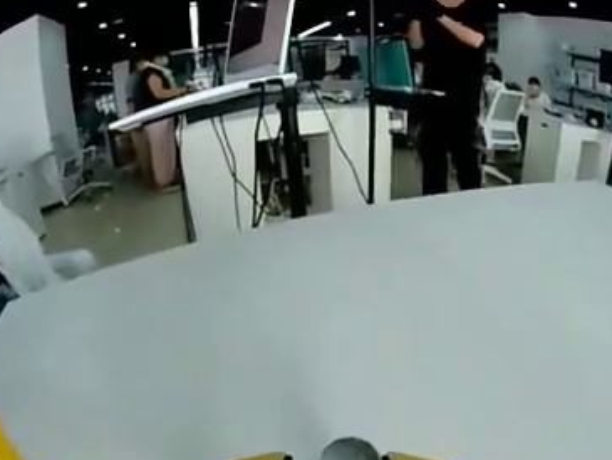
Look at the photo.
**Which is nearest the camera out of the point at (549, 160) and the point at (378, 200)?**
the point at (378, 200)

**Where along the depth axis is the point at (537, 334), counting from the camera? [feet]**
0.7 feet

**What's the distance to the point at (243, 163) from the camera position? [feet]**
6.0 feet

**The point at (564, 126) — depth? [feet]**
8.1 feet

